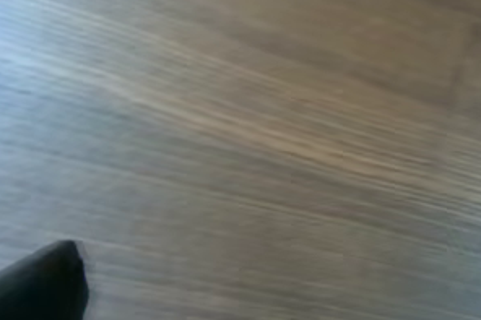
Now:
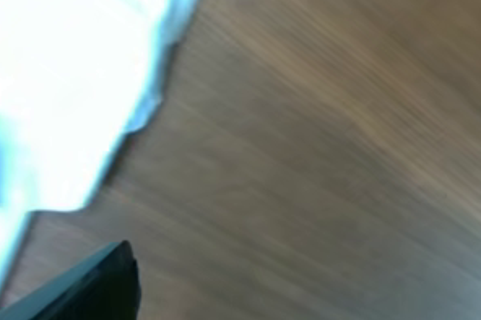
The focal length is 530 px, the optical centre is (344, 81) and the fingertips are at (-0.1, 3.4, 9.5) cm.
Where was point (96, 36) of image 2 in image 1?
out of view
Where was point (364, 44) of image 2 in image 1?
[88, 6]
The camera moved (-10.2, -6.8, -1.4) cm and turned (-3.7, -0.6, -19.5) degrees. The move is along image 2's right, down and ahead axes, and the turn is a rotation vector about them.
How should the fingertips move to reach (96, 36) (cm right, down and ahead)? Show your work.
Match in image 1: out of view, so can't triangulate
Estimated depth ≈ 19.0 cm
Right of the camera = (x − centre x) × depth / focal length = (96 − 344) × 19.0 / 530 = -8.9 cm
Down from the camera = (y − centre y) × depth / focal length = (36 − 81) × 19.0 / 530 = -1.6 cm
From the fingertips = (right, down, depth) − fingertips = (-8.9, -1.6, 19.0) − (-0.1, 3.4, 9.5) = (-8.8, -5.0, 9.5) cm
Is that point where the fingertips would close? no
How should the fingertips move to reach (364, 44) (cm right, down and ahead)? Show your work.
Match in image 1: (88, 6)
Lens distortion: small
Without the rotation = (88, 6) rotated by (3.7, 0.6, 19.5) degrees = (136, -110)
Shift in x = 136 − 364 = -228 px
Pixels from centre = 136 − 344 = -208 px
Depth = (focal length × move right − pixels from centre × move ahead) / shift = (530 × (-10.2) − (-208) × (-1.4)) / (-228) = (-5406 − 291.2) / (-228) = -5697.2 / (-228) = 25.0 cm
Right of the camera = (x − centre x) × depth / focal length = (364 − 344) × 25.0 / 530 = 0.9 cm
Down from the camera = (y − centre y) × depth / focal length = (44 − 81) × 25.0 / 530 = -1.7 cm
From the fingertips = (right, down, depth) − fingertips = (0.9, -1.7, 25.0) − (-0.1, 3.4, 9.5) = (1.0, -5.1, 15.5) cm
Is that point where the fingertips would close? no
